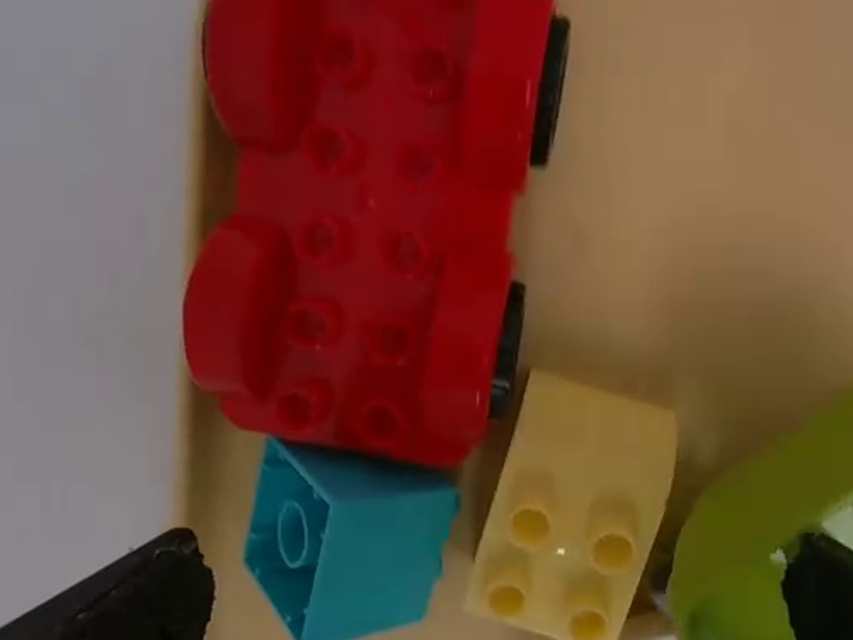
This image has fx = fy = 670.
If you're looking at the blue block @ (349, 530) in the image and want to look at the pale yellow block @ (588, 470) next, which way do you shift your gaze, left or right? right
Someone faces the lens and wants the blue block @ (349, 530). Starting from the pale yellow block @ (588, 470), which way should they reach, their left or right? right
